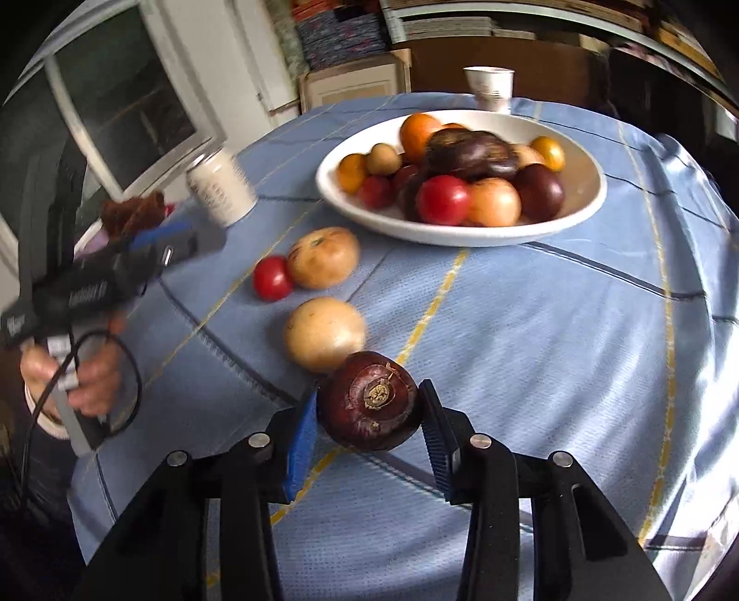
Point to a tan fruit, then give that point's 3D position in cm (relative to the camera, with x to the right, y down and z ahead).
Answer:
(324, 333), at (-2.4, 0.9, 13.9)

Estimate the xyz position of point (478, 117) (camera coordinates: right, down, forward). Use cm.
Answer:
(12.8, -23.8, 26.4)

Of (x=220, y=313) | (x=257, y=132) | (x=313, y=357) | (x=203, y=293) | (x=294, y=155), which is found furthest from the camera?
(x=257, y=132)

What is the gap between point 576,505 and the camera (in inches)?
1.85

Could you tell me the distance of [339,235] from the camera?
0.175 metres

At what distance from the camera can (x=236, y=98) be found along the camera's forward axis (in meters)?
1.005

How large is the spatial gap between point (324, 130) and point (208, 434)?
506 mm

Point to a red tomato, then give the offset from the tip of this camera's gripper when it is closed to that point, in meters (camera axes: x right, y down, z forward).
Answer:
(273, 278), offset (-0.066, -0.061, 0.050)

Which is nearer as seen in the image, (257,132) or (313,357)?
(313,357)

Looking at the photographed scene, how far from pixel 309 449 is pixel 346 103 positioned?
2.334 feet

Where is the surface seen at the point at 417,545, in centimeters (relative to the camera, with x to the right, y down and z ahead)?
(2.0, 9.9, 9.2)

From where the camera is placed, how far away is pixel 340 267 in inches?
6.78

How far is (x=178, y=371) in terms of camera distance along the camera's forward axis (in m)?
0.182

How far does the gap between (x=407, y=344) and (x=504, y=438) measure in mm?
72

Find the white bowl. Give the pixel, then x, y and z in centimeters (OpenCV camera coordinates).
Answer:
[462,238], at (5.0, -4.2, 14.8)

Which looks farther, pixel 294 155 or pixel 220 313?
pixel 294 155

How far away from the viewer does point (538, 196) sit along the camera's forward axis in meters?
0.152

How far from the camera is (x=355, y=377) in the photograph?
4.34 inches

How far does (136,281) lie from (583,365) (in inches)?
8.89

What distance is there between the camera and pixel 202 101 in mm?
900

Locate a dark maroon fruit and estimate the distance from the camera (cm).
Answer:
(370, 409), 10.6 cm
